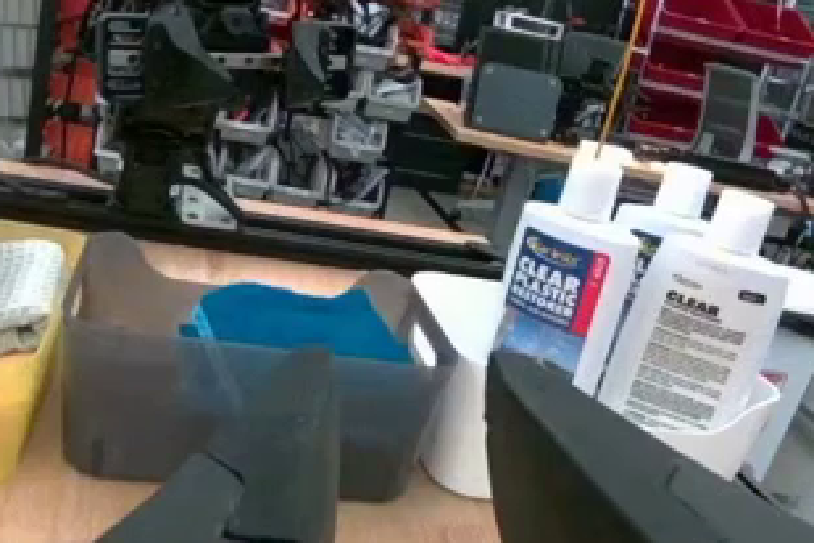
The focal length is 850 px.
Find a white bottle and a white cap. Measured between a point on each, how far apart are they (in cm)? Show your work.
White bottle: at (699, 325), depth ≈ 45.0 cm
White cap: at (741, 217), depth ≈ 44.8 cm
Difference across the image ≈ 6.1 cm
Depth difference = 45.0 − 44.8 = 0.2 cm
Total distance = √(difference across the image² + depth difference²) = √(6.1² + 0.2²) = 6.1 cm
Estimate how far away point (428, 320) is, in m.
0.47
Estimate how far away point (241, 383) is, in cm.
39.6
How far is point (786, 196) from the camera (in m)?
2.42
